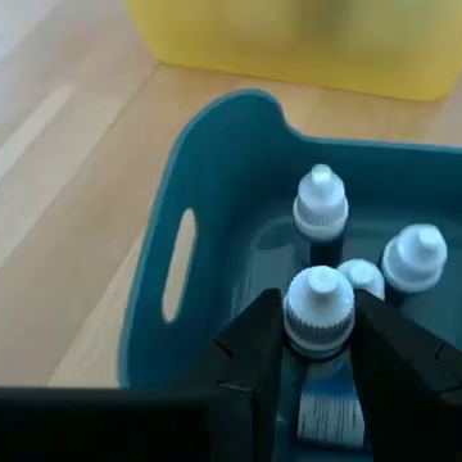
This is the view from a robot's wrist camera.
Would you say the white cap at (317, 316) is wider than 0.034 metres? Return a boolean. false
